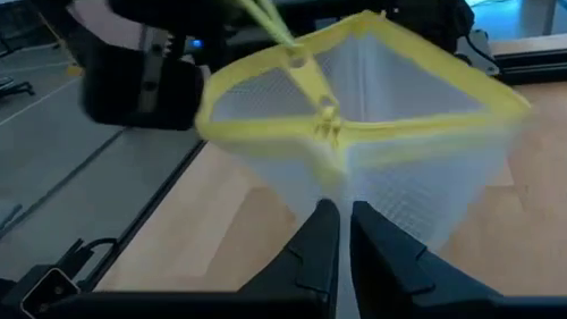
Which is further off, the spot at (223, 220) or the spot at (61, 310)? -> The spot at (223, 220)
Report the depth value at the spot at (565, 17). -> Approx. 261.2 centimeters
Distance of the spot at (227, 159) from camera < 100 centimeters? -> Yep
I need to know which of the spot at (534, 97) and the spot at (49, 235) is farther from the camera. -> The spot at (49, 235)
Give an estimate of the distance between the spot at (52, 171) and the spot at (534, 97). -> Approx. 274.9 centimeters
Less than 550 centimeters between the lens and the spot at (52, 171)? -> Yep
